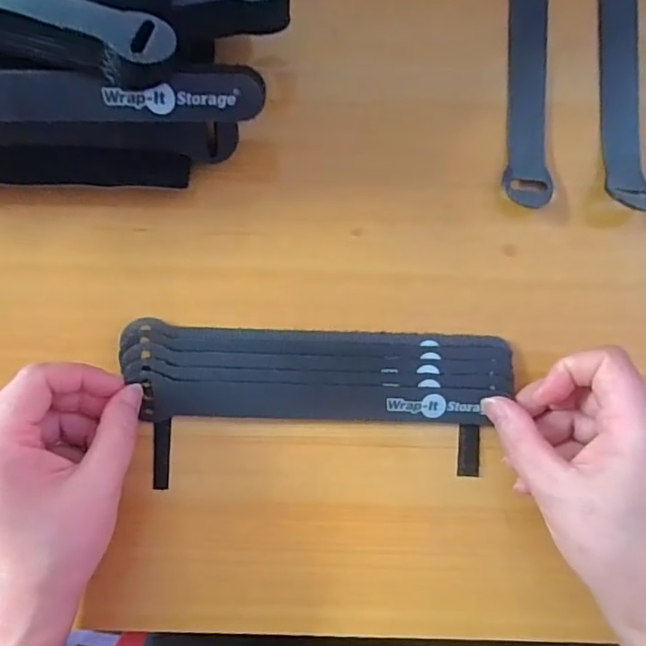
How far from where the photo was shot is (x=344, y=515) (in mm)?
292

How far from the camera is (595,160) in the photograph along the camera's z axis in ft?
1.026

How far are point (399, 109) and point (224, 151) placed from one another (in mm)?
96

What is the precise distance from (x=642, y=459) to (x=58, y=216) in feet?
1.003

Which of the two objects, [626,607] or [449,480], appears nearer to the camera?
[626,607]

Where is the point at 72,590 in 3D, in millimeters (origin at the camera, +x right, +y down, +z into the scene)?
(-113, 121, 234)

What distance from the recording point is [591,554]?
23.8 cm

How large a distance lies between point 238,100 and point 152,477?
0.623 feet

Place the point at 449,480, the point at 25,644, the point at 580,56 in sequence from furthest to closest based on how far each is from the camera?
the point at 580,56 → the point at 449,480 → the point at 25,644

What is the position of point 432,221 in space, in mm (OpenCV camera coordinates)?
(57, -51, 305)

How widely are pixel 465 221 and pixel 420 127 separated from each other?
0.056 meters

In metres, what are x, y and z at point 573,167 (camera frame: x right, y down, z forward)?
(0.132, -0.080, 0.311)

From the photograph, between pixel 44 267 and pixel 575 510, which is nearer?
pixel 575 510

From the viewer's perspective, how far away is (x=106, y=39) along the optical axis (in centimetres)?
23.4

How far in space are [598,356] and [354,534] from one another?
0.150 m

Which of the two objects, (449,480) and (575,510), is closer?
(575,510)

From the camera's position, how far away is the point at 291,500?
292mm

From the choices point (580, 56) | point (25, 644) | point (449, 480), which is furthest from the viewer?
point (580, 56)

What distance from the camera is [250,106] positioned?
266 mm

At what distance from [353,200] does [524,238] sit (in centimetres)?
9.3

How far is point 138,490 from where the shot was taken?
284 mm

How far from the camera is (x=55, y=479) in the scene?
0.237m

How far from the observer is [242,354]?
293 millimetres
